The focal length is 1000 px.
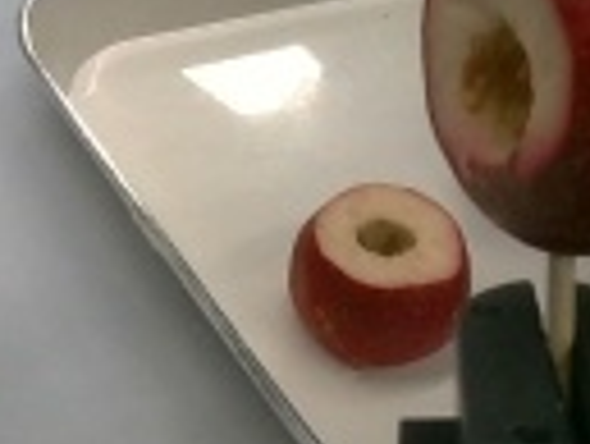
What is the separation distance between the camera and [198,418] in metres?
0.162

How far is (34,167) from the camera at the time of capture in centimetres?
19.9

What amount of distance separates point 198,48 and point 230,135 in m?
0.029

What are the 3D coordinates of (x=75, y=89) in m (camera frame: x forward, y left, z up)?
(0.213, 0.043, 0.026)

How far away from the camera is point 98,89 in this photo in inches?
8.49

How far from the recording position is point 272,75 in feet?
0.744

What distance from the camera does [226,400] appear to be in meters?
0.165

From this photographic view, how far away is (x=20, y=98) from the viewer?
213mm

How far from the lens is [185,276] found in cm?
15.9

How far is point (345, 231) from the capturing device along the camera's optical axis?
16.5 cm

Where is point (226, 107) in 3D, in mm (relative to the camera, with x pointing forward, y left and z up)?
(217, 13, 24)

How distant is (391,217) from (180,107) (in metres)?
0.064

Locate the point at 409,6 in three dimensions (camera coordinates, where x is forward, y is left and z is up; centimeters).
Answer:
(25.6, -3.0, 5.4)

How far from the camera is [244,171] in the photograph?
20.4 centimetres

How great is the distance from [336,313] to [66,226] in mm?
57
